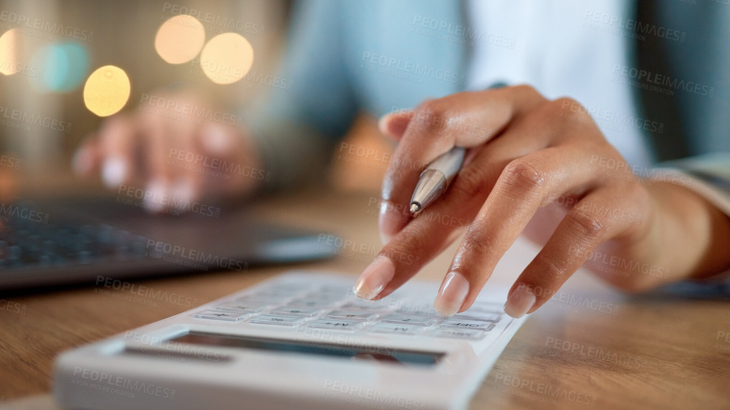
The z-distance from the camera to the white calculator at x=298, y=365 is 0.17 m.
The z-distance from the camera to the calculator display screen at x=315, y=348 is 0.18 m.
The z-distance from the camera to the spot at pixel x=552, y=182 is 0.25 m.
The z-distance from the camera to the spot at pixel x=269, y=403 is 0.16 m.
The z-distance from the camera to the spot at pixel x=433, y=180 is 0.26 m.
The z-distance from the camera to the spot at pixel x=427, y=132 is 0.27 m.
